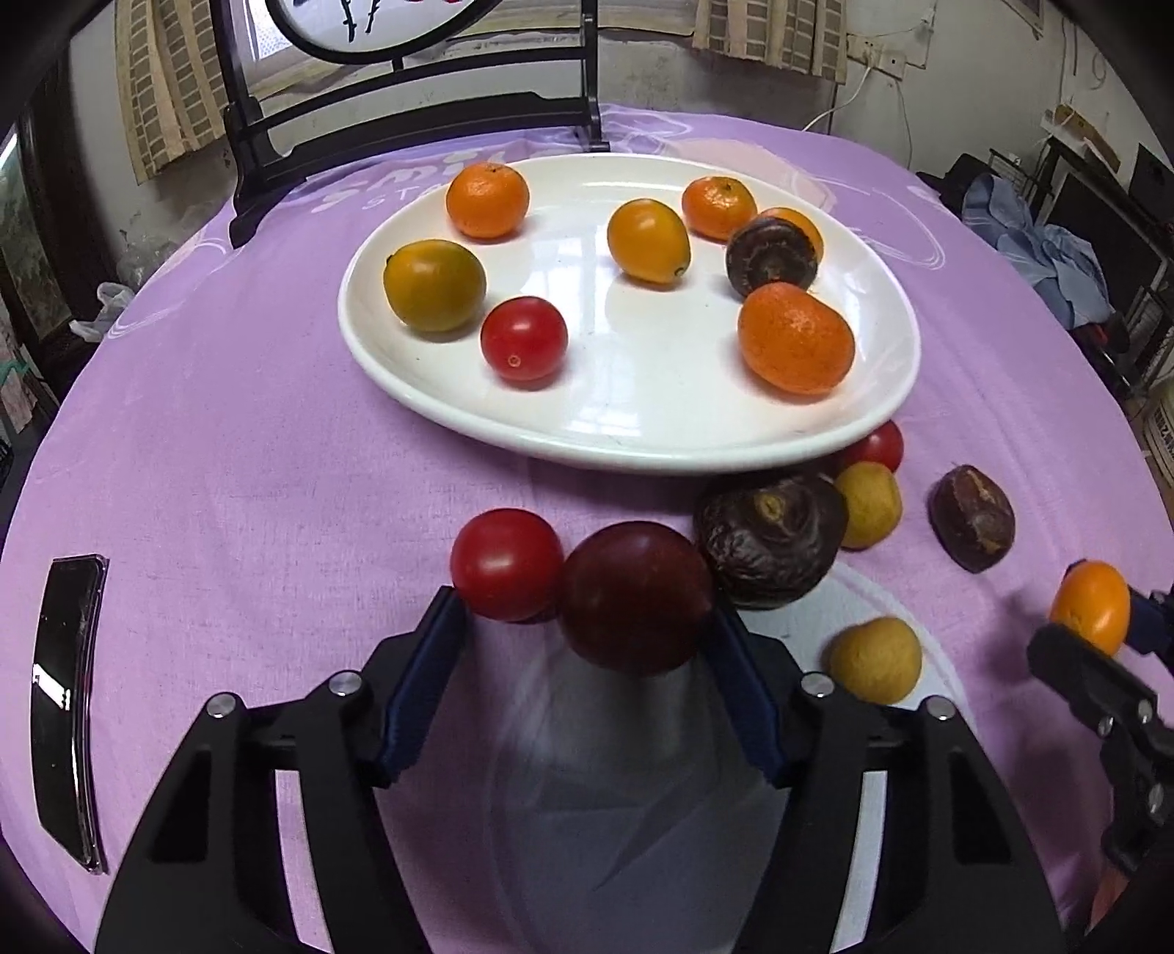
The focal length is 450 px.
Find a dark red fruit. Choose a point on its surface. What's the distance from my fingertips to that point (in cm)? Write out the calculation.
Where the fingertips would meet: pixel (579, 601), depth: about 13.1 cm
Dark red fruit: pixel (635, 599), depth: about 9.1 cm
Ahead = object depth - fingertip depth = 9.1 - 13.1 = -4.0 cm
Right of the fingertips: about 1.2 cm
Down from the fingertips: about -1.1 cm
Total distance = sqrt(ahead^2 + right^2 + down^2) = sqrt((-4.0)^2 + 1.2^2 + (-1.1)^2) = 4.3 cm
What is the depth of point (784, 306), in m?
0.13
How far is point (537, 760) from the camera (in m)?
0.10
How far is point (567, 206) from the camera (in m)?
0.23
